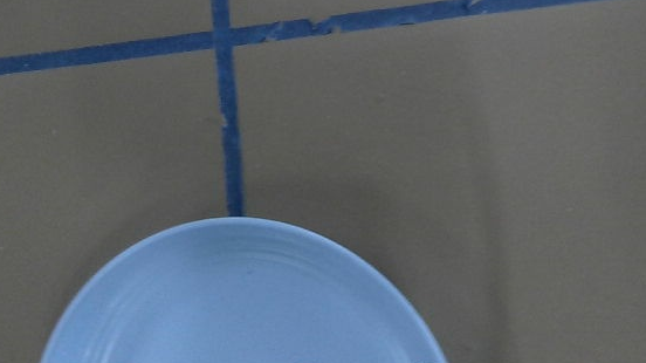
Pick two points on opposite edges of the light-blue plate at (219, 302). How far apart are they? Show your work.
Actual size ≈ 16.0 cm
Edges: (71, 302), (407, 302)
Size in pixels = 407 − 71 = 336 px
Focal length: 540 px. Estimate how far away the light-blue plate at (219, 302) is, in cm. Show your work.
Depth = focal length × actual size ÷ size in pixels = 540 × 16.0 ÷ 336 = 25.7 cm
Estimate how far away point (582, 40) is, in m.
0.266
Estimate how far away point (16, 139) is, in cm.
29.9
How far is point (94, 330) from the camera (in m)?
0.267
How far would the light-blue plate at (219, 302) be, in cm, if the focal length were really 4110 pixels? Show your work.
Depth = focal length × actual size ÷ size in pixels = 4110 × 16.0 ÷ 336 = 195.7 cm
